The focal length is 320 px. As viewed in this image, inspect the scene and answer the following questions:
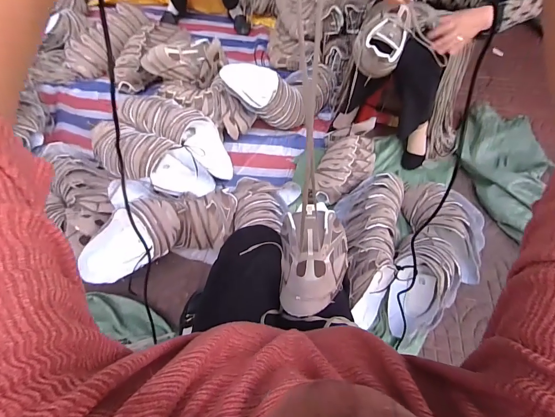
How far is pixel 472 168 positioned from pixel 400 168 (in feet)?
0.925

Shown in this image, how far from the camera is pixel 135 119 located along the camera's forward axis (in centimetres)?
120.1

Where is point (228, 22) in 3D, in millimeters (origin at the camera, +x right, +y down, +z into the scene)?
(-285, -1096, 1935)

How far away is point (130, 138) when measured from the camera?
113.8 centimetres

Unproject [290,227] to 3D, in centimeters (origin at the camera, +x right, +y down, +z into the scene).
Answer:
(3.1, 4.2, 72.1)

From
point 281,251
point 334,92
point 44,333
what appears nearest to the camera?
point 44,333

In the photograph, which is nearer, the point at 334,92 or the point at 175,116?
the point at 175,116

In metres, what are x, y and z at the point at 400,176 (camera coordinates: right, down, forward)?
(0.506, -0.130, 1.301)

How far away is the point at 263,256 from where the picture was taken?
694 mm

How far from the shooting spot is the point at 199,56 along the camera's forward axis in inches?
51.94

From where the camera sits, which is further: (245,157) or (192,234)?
(245,157)

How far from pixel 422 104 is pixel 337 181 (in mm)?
394

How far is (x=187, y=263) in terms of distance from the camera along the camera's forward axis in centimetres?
104.9

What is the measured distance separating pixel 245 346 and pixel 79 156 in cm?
117.7

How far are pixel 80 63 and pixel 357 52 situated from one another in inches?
49.83

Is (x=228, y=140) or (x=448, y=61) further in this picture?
(x=228, y=140)

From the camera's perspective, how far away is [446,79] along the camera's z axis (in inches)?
43.95

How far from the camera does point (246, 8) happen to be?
1.822m

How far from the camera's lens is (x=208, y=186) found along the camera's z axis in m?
1.230

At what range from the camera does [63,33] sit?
63.43 inches

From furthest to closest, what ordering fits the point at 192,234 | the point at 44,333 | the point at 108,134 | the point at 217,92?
the point at 217,92, the point at 108,134, the point at 192,234, the point at 44,333

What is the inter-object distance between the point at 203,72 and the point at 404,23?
2.591 feet

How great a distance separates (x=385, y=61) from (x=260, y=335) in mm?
902
